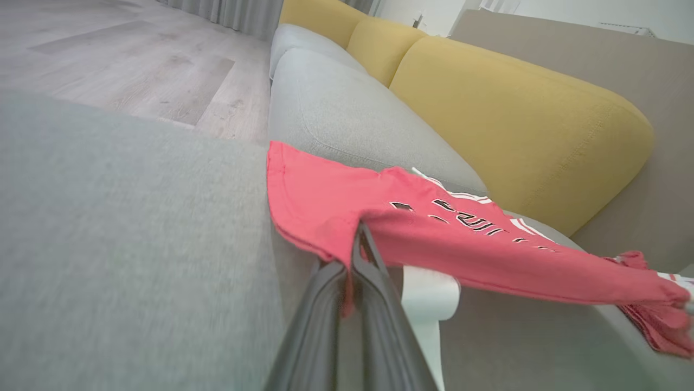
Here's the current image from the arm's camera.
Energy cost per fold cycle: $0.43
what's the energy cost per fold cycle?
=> $0.43
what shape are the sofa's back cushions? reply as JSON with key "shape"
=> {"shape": "rounded rectangle"}
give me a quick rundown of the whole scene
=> A dark two-fingered gripper is pinching a red garment with white trim and dark lettering over a grey sofa seat. The sofa has yellow back cushions and runs toward grey curtains in the background. Pale wood-plank flooring shows at the upper left.
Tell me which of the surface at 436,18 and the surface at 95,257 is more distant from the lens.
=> surface at 436,18
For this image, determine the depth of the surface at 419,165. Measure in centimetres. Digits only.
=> 61.5
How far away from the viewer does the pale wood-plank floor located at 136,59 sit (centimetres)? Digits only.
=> 129.0
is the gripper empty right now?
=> No, it's holding fabric.
